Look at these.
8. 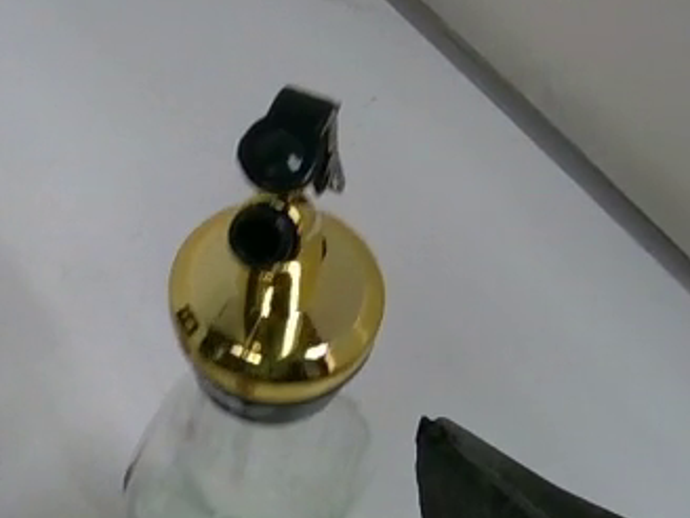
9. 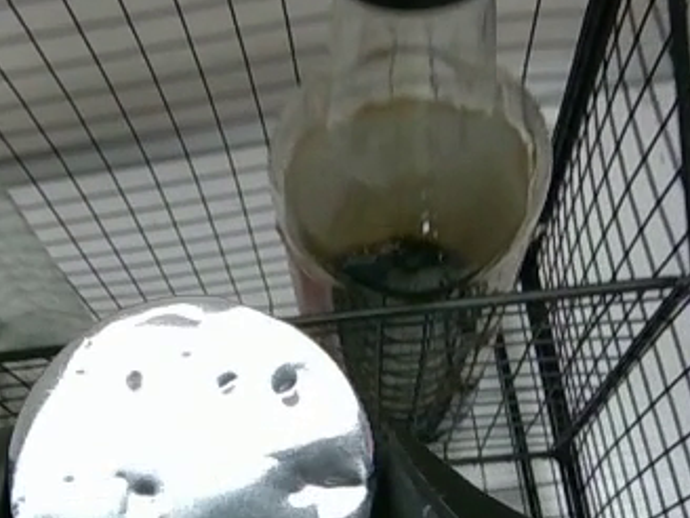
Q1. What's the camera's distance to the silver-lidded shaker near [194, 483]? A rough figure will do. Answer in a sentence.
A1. Its depth is about 12 cm.

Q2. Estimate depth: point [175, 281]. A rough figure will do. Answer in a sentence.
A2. I'd say 41 cm.

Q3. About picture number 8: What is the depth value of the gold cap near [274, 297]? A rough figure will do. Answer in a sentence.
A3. It's 12 cm away.

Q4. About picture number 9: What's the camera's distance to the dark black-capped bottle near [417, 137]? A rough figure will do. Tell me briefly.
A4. Estimated at 18 cm.

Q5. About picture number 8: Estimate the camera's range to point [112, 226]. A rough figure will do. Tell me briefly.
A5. Estimated at 44 cm.

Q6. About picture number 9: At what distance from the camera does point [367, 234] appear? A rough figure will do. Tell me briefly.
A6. About 19 cm.

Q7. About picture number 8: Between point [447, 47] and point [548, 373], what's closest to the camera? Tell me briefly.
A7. Going with point [548, 373].

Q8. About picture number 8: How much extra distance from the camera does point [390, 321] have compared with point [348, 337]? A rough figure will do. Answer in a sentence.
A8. My estimate is 30 cm.

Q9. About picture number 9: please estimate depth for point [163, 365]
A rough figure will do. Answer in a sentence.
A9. Its depth is about 12 cm.

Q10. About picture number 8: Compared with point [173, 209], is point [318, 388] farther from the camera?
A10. nope

